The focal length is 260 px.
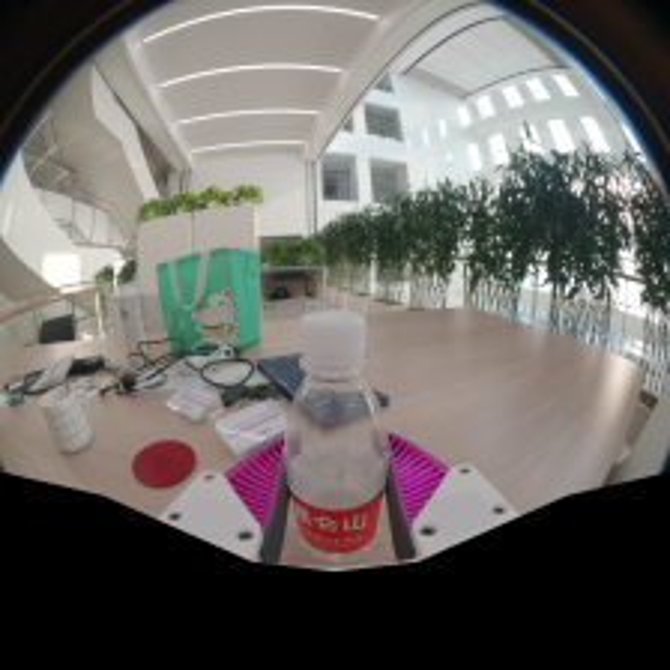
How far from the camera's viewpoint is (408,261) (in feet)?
10.613

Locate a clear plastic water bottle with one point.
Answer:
[336,444]

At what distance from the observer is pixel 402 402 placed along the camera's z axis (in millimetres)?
382

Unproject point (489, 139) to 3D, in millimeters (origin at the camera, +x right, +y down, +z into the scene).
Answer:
(3006, -3835, 3290)

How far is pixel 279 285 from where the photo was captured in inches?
123.64

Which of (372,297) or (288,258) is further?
(372,297)

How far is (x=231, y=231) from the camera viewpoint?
2.694 metres

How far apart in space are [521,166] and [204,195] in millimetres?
3326

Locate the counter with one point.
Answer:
(91,480)

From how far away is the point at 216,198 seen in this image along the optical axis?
263.0cm

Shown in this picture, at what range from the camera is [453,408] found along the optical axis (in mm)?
352

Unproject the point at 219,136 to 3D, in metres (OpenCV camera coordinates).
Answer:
(-3.420, -5.781, 5.342)

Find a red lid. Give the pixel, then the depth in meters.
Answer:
(163, 465), 0.220 meters

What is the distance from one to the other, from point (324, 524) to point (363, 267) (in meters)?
4.338

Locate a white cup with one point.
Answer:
[67,420]

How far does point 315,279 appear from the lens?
327.7cm

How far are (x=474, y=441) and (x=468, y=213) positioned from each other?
2635 millimetres

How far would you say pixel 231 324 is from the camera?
59.0 centimetres

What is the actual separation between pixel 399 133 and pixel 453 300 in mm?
5214

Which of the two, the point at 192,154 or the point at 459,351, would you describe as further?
the point at 192,154

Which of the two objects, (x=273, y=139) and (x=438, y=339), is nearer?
(x=438, y=339)
